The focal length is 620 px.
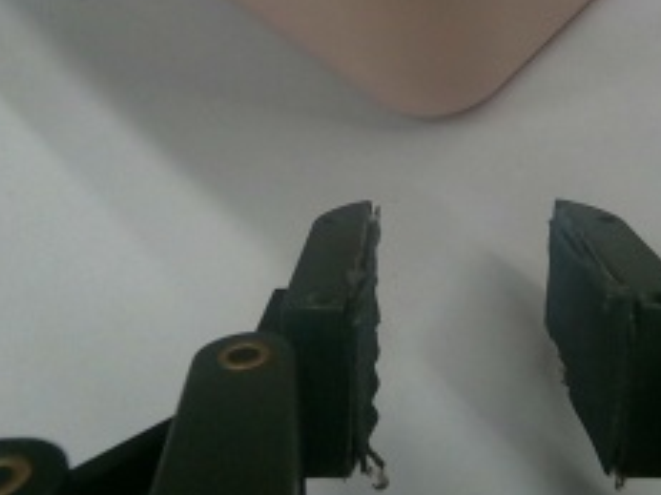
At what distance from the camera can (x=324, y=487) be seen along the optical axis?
4.58 inches

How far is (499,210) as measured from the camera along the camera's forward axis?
129mm

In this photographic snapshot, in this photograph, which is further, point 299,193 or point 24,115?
point 24,115

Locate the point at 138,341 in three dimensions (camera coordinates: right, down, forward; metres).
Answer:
(-0.040, 0.020, 0.140)

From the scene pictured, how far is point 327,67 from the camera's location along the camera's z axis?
0.515 ft

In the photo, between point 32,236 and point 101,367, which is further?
point 32,236

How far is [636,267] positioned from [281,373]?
1.79 inches

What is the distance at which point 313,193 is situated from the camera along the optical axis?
0.144 metres

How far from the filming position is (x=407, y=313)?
0.125 meters

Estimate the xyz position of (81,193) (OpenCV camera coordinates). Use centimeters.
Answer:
(-6.1, -1.4, 16.2)

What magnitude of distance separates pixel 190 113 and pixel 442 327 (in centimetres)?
8.8

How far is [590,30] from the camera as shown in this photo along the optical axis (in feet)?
0.467

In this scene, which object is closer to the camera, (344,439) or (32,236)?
(344,439)

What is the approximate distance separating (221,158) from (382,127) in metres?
0.040

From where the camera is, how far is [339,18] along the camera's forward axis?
122 mm

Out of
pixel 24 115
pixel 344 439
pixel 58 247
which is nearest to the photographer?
pixel 344 439

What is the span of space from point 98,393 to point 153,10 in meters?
0.111

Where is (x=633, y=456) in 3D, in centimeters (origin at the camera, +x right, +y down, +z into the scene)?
(3.7, 2.5, 7.2)

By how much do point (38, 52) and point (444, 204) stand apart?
132 mm

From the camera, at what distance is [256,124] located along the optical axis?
0.157m

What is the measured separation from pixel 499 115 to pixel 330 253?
0.073 metres

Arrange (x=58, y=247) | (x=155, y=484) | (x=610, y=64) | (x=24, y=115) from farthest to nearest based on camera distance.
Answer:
(x=24, y=115), (x=58, y=247), (x=610, y=64), (x=155, y=484)

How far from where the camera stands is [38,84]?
184mm
